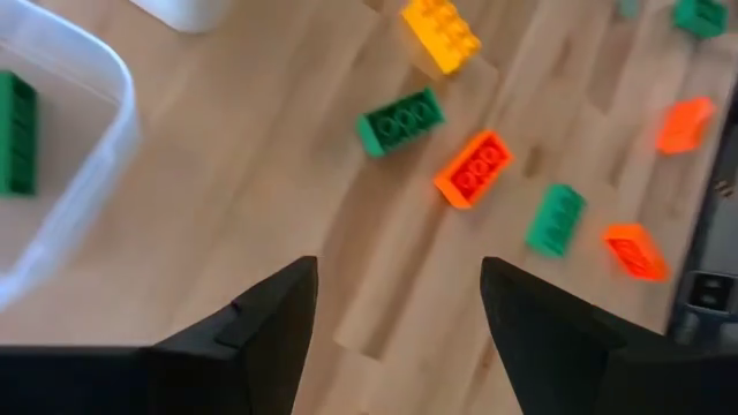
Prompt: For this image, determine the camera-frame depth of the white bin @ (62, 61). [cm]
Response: ~22.5 centimeters.

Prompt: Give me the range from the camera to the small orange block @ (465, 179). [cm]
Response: ~31.1 centimeters.

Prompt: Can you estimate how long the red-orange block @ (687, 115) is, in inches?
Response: ~2.7 inches.

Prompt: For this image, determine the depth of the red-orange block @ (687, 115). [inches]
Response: ~16.6 inches.

